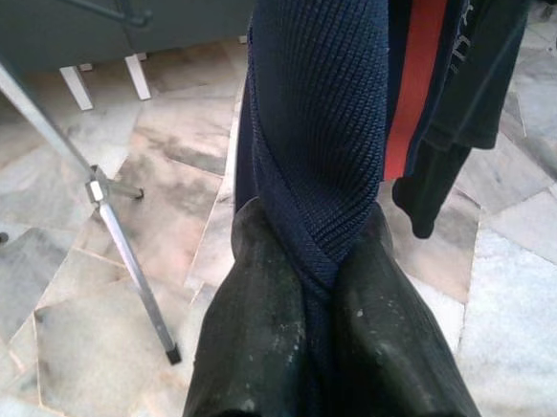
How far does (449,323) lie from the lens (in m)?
0.778

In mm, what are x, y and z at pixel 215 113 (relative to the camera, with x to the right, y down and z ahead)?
(-194, -295, 1186)

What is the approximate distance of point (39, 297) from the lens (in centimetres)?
84.1

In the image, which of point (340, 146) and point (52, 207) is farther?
point (52, 207)

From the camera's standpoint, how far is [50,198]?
1004mm

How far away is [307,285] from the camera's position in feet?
0.217

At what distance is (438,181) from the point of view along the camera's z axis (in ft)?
2.294

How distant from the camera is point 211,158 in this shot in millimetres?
1074

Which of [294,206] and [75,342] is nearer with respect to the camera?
[294,206]

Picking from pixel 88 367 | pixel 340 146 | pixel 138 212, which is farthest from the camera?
pixel 138 212

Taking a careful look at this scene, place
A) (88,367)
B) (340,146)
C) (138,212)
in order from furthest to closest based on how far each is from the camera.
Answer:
1. (138,212)
2. (88,367)
3. (340,146)

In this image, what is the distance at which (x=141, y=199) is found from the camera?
99.9cm

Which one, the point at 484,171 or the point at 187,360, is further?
the point at 484,171

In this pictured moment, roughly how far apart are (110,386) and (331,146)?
82.1cm

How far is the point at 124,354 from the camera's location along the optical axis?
0.763 m

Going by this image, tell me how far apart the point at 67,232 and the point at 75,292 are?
0.555 feet

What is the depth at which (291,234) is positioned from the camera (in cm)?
6.8

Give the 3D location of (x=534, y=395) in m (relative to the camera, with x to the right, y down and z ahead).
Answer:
(0.464, 0.339, 0.697)

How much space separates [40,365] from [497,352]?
89.5cm

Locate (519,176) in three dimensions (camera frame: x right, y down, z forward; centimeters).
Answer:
(62.8, -8.4, 99.7)

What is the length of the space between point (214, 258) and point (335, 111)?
848 millimetres

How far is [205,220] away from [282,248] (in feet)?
2.954

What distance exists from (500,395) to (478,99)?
1.791 ft
